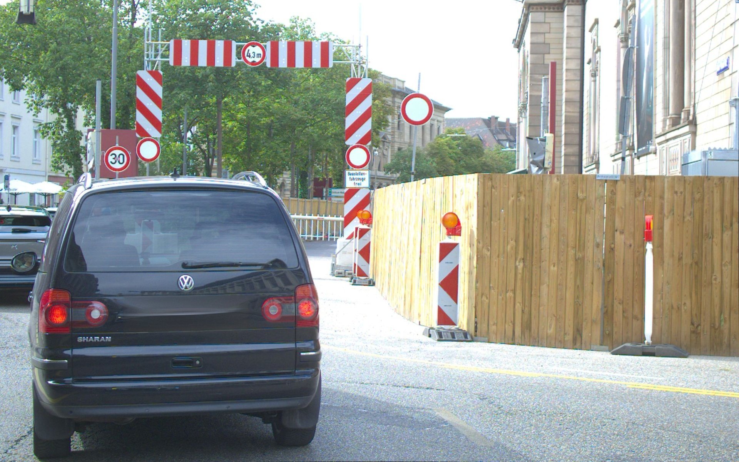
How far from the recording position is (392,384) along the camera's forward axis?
11.5 m

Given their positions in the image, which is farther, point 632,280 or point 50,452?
point 632,280

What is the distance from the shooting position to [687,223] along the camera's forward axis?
14747 millimetres

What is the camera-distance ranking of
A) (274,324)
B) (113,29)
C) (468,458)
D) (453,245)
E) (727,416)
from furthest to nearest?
(113,29)
(453,245)
(727,416)
(468,458)
(274,324)

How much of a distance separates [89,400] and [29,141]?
7479 centimetres

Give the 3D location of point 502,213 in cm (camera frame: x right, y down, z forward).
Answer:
(161, -15, 1568)

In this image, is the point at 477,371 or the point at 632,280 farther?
the point at 632,280

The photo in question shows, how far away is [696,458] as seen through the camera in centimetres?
845

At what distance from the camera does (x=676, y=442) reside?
8894mm

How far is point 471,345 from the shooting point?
15.6m

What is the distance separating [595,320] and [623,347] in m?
0.44

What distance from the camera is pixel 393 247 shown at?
2520cm

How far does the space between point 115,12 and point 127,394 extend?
40792 millimetres

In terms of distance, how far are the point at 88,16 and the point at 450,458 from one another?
134 feet

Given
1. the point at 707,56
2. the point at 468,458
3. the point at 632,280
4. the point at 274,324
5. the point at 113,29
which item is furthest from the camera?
the point at 113,29

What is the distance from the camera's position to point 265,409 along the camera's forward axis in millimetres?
7374

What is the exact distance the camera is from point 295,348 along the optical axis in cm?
756

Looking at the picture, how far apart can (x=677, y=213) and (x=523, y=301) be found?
6.79 feet

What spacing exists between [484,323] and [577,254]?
1.46 metres

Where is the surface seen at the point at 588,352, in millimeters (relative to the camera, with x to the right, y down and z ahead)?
(2525, 1424, 15017)

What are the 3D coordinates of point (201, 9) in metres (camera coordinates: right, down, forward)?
(-6.14, -7.95, 48.77)

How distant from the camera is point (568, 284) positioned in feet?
49.9

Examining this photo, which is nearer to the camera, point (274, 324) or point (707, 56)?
point (274, 324)
